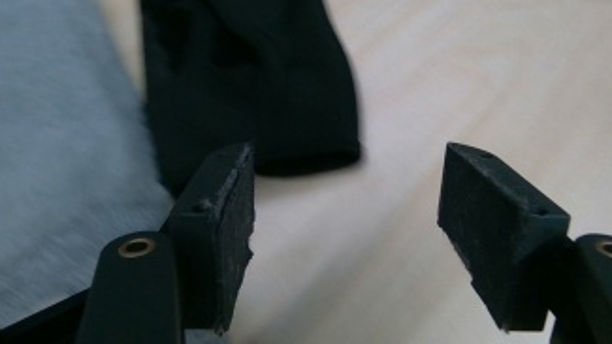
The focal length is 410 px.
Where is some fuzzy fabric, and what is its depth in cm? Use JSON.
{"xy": [36, 185], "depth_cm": 13.6}
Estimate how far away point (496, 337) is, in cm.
14.2
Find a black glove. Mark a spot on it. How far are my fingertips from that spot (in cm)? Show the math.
Where the fingertips would meet: pixel (349, 172), depth ≈ 11.2 cm
Black glove: pixel (249, 81), depth ≈ 17.5 cm
Forward = object depth - fingertip depth = 17.5 - 11.2 = 6.3 cm
Right of the fingertips ≈ -3.7 cm
Down from the fingertips ≈ -3.5 cm
Distance = √(forward² + right² + down²) = √(6.3² + (-3.7)² + (-3.5)²) = 8.1 cm
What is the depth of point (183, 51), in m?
0.185
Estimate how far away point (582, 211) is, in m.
0.161
